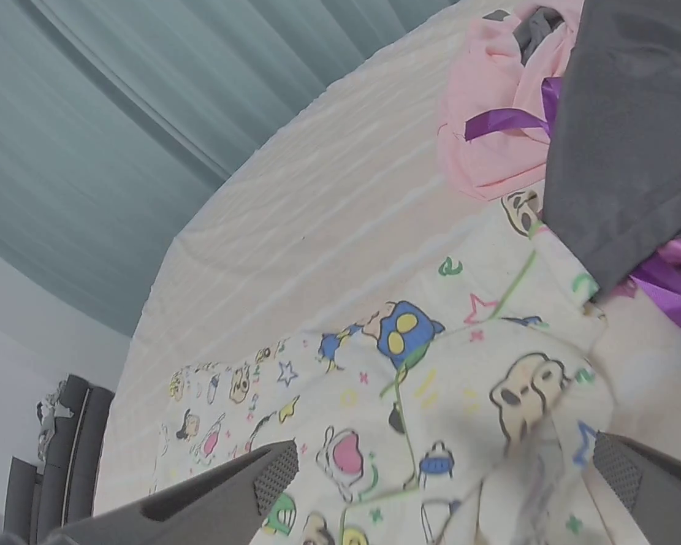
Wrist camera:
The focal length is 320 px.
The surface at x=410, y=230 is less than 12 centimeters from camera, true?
No
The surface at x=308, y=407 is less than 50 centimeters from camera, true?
Yes
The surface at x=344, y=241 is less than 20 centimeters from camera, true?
No
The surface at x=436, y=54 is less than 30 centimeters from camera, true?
No
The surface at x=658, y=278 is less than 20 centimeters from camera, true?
Yes
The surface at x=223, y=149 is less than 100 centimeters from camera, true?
No
